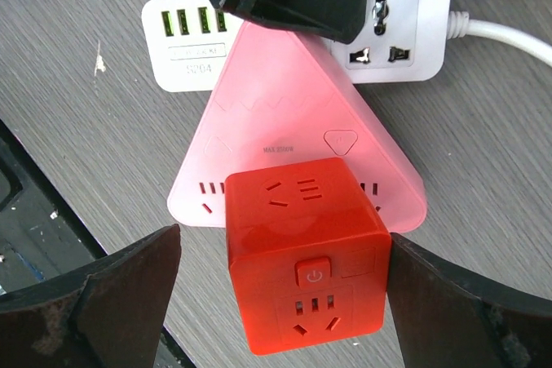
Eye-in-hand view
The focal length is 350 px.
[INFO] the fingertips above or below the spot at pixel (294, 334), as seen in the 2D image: Above
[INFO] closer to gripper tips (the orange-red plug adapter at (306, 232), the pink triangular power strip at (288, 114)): The orange-red plug adapter
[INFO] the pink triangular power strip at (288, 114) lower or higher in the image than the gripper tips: Higher
